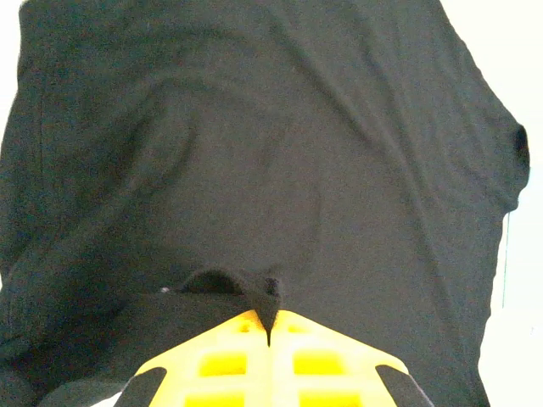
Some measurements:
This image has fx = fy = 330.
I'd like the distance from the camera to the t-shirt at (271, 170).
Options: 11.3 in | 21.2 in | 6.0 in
11.3 in

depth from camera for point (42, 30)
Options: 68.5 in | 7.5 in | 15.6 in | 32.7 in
7.5 in

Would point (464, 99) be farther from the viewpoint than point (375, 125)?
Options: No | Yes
Yes

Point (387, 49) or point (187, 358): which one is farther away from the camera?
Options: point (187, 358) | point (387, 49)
point (387, 49)

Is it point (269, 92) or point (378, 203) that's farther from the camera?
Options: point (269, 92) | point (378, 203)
point (378, 203)

